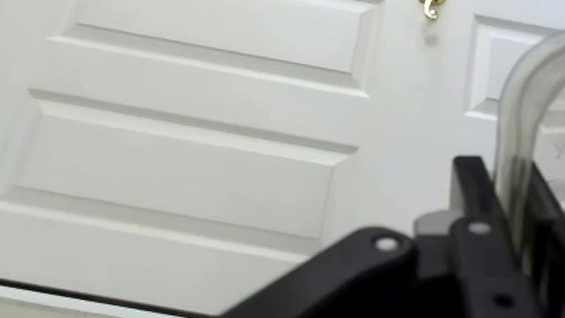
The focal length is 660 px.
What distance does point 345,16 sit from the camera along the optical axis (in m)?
1.274

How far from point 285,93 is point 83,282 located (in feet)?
1.515

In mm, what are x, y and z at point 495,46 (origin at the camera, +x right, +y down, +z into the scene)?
(422, -224, 1258)

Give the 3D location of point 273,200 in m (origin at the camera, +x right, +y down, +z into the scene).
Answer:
(-0.013, 0.071, 1.154)

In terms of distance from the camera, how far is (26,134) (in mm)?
1217

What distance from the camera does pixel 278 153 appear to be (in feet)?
3.881

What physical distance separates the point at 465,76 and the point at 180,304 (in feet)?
2.167

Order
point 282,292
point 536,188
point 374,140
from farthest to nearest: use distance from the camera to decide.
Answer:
point 374,140 → point 536,188 → point 282,292

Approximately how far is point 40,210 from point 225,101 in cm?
35.6

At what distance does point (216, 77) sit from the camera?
1.234 metres

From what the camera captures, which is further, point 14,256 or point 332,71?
point 332,71

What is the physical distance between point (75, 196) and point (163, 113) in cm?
20.2

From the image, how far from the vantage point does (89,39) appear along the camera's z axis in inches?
50.22

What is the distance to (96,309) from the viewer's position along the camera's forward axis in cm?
103.4

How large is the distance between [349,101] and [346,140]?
77 millimetres

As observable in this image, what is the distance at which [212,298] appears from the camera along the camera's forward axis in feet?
3.597

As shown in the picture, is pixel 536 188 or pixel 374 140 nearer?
pixel 536 188

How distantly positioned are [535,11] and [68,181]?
94.2cm

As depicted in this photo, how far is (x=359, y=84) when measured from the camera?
1227 millimetres

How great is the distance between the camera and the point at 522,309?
0.302ft

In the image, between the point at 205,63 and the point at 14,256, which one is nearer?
the point at 14,256

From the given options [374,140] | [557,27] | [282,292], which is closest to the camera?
[282,292]

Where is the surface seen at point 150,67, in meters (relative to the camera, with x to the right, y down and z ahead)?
(-0.238, -0.169, 1.247)
